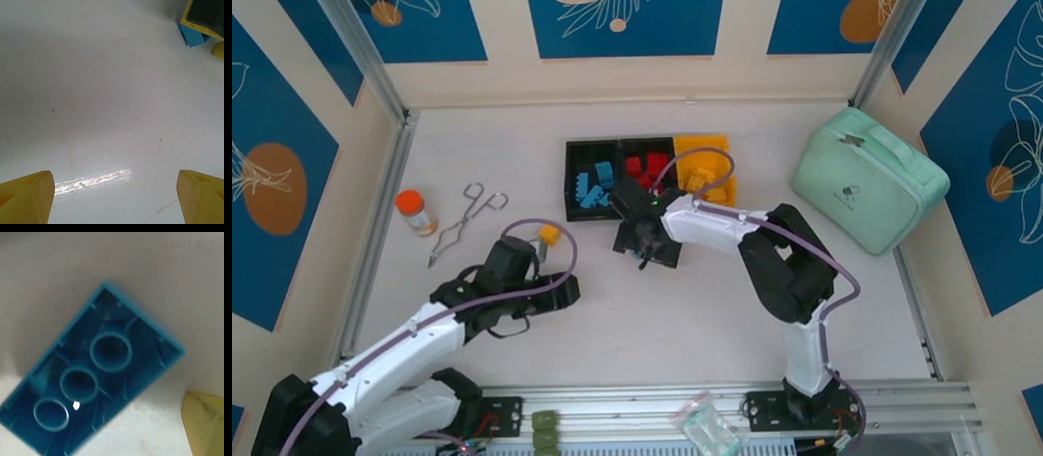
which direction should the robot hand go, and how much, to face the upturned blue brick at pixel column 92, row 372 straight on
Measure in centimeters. right 0.1, then up 2.3
